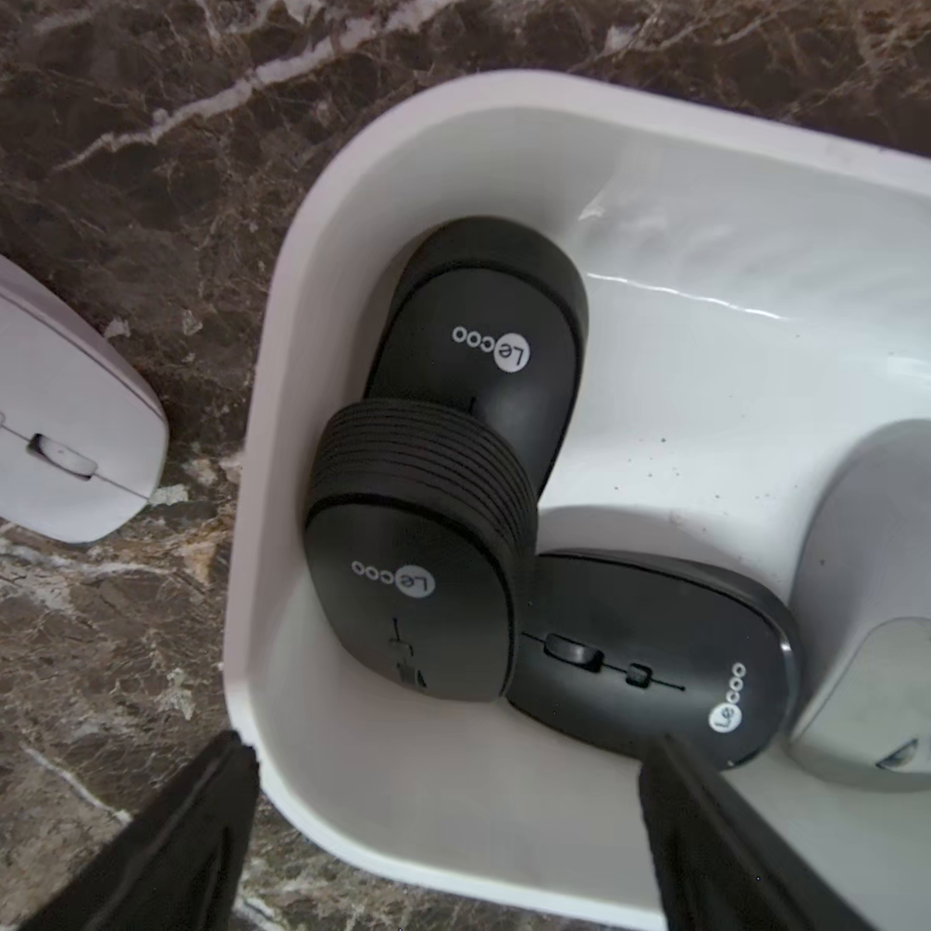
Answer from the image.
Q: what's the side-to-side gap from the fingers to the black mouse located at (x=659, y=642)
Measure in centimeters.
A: 6 centimeters to the right.
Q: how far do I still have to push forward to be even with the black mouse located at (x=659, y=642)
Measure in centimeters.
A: About 5 centimeters.
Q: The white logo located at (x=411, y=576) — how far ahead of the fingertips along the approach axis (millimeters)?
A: 33 millimeters or so.
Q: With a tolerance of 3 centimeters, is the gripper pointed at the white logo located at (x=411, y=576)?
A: Yes.
